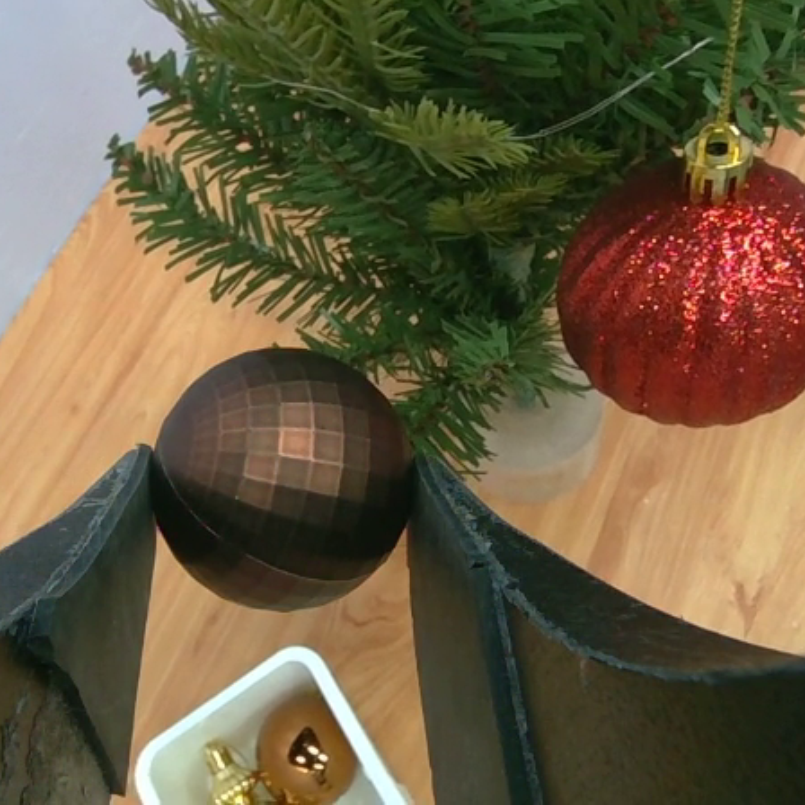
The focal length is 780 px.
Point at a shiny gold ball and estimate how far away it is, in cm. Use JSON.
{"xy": [308, 759], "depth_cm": 34.4}
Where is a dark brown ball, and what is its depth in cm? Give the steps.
Position in the image: (286, 468)
Edge pixels: (188, 571), (372, 387)
Span in pixels = sqrt((372 - 188)**2 + (571 - 387)**2) = 260 px
Physical span ~ 4.5 cm
Distance from the camera = focal length * physical span / span in pixels = 780 * 4.5 / 260 = 13.5 cm
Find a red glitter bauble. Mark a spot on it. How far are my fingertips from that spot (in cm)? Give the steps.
Where the fingertips would meet: at (285, 472), depth ~ 14.9 cm
Red glitter bauble: at (708, 291), depth ~ 14.4 cm
Forward = object depth - fingertip depth = 14.4 - 14.9 = -0.5 cm
Right of the fingertips ~ 7.9 cm
Down from the fingertips ~ -3.4 cm
Distance = sqrt(forward**2 + right**2 + down**2) = sqrt((-0.5)**2 + 7.9**2 + (-3.4)**2) = 8.6 cm
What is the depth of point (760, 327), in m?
0.144
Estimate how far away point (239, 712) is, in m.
0.355
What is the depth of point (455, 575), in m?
0.102
